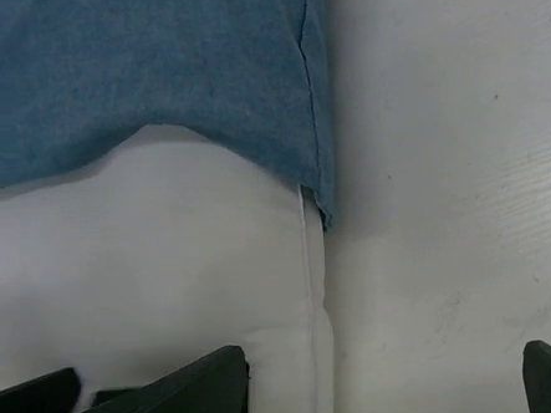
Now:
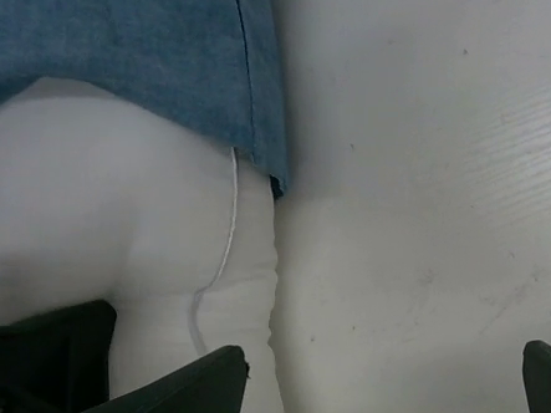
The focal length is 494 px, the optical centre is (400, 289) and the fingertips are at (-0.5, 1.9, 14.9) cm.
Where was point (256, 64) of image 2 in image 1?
[318, 111]
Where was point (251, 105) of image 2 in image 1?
[317, 148]
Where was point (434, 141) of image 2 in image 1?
[466, 174]
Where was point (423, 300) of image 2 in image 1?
[451, 320]
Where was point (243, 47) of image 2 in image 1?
[309, 97]
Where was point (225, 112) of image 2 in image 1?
[298, 154]
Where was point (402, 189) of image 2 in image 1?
[435, 218]
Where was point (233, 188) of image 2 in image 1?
[301, 223]
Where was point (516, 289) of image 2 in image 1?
[539, 311]
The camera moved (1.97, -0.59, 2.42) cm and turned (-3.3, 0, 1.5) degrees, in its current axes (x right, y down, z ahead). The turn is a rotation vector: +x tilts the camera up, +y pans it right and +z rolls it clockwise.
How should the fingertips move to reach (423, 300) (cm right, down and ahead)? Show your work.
Same point in image 1: (451, 320)
Lens distortion: small
Corrected for the turn = (451, 320) rotated by (3.3, 0, -1.5) degrees = (451, 290)
Shift in x = 451 − 423 = 28 px
Pixels from centre = 451 − 400 = 51 px
Depth = (focal length × move right − pixels from centre × move ahead) ÷ shift = (494 × 1.97 − 51 × 2.42) ÷ 28 = (973.18 − 123.42) ÷ 28 = 849.76 ÷ 28 = 30.3 cm
Right of the camera = (x − centre x) × depth ÷ focal length = (423 − 400) × 30.3 ÷ 494 = 1.4 cm
Down from the camera = (y − centre y) × depth ÷ focal length = (300 − 289) × 30.3 ÷ 494 = 0.7 cm
From the fingertips = (right, down, depth) − fingertips = (1.4, 0.7, 30.3) − (-0.5, 1.9, 14.9) = (1.9, -1.2, 15.4) cm
Between the fingers? no
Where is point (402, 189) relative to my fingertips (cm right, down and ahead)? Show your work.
Same point in image 1: (435, 218)
Lens distortion: small
Corrected for the turn = (435, 218) rotated by (3.3, 0, -1.5) degrees = (433, 188)
Shift in x = 433 − 402 = 31 px
Pixels from centre = 433 − 400 = 33 px
Depth = (focal length × move right − pixels from centre × move ahead) ÷ shift = (494 × 1.97 − 33 × 2.42) ÷ 31 = (973.18 − 79.86) ÷ 31 = 893.32 ÷ 31 = 28.8 cm
Right of the camera = (x − centre x) × depth ÷ focal length = (402 − 400) × 28.8 ÷ 494 = 0.1 cm
Down from the camera = (y − centre y) × depth ÷ focal length = (189 − 289) × 28.8 ÷ 494 = -5.8 cm
From the fingertips = (right, down, depth) − fingertips = (0.1, -5.8, 28.8) − (-0.5, 1.9, 14.9) = (0.6, -7.7, 13.9) cm
Between the fingers? no
